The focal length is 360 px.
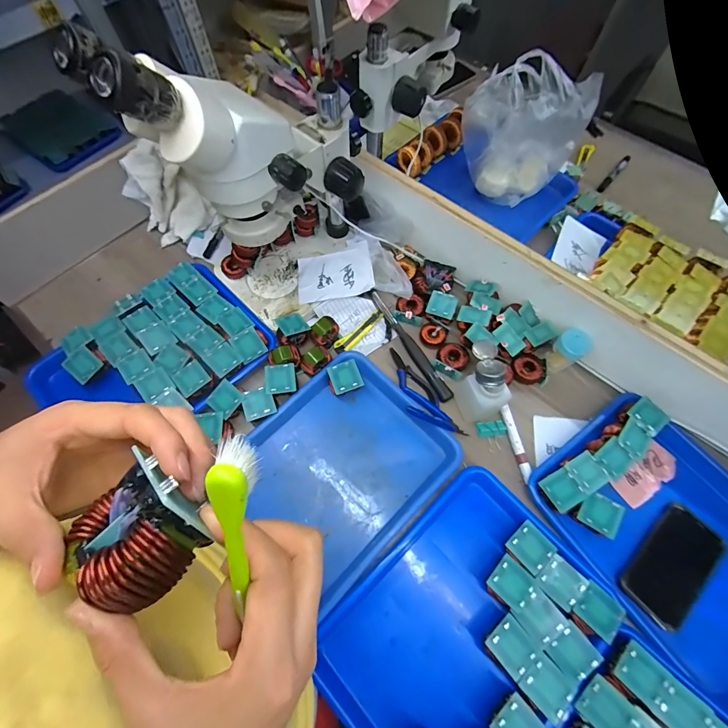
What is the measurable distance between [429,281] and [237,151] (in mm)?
378

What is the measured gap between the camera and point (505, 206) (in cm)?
71.5

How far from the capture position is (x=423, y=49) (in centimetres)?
60.4

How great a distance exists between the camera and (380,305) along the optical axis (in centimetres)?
66.7

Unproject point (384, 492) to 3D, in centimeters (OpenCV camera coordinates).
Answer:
(2.9, 18.8, 52.6)

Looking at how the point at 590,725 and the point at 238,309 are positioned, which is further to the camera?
the point at 238,309

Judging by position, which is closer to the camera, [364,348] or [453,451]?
[453,451]

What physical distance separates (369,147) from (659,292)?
0.573 meters

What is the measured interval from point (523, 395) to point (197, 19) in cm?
140.0

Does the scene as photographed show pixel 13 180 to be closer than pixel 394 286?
No

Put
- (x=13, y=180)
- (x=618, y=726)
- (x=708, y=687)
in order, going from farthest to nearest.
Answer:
1. (x=13, y=180)
2. (x=708, y=687)
3. (x=618, y=726)

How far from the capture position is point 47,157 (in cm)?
111.3

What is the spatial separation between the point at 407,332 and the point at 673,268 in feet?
1.575

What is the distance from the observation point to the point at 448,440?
1.738ft

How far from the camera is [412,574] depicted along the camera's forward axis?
478mm

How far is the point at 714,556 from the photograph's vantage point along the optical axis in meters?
0.491

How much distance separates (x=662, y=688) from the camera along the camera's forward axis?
40.2 cm

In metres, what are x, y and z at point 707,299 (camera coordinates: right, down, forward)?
(0.579, -0.109, 0.607)

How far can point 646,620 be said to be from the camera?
451mm

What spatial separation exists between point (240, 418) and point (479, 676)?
46.1cm

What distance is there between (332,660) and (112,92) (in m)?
0.607

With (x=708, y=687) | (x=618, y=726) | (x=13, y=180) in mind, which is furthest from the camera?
(x=13, y=180)

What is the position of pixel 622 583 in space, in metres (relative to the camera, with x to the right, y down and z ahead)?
(0.343, 0.292, 0.479)
